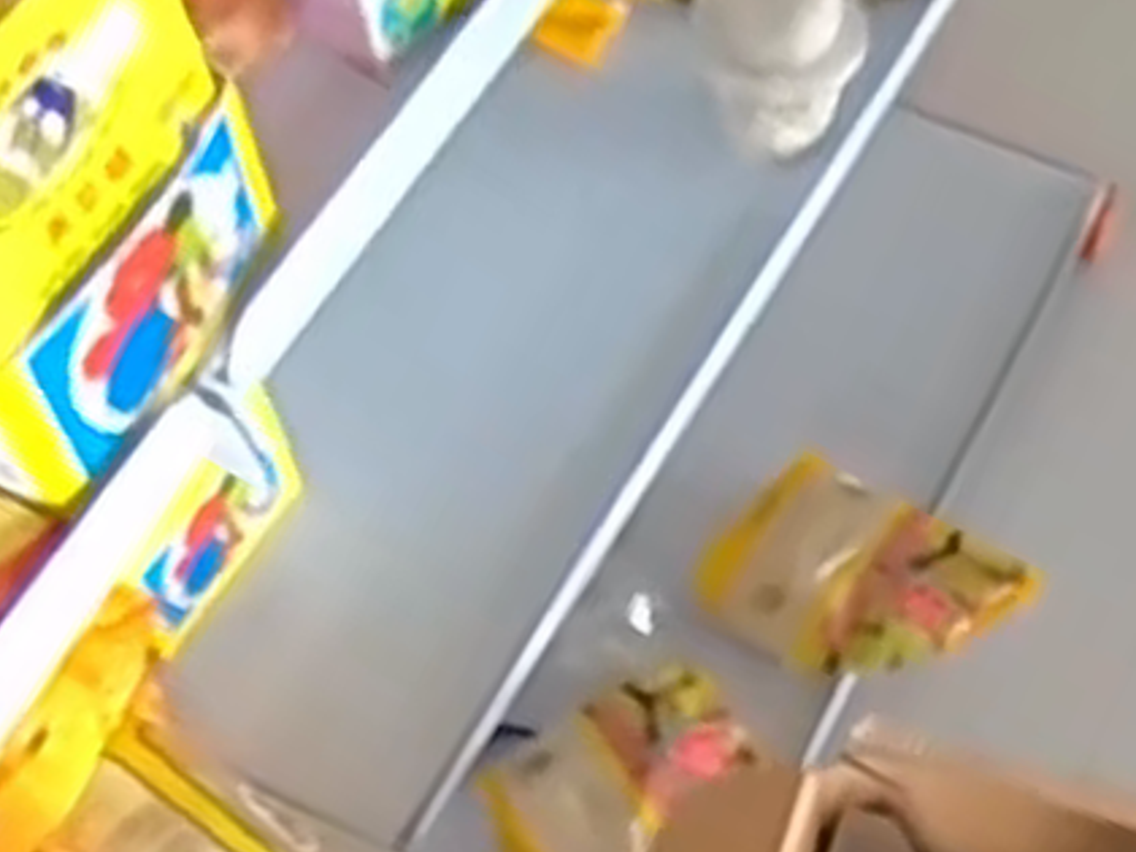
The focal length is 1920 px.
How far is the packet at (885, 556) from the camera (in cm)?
133.1
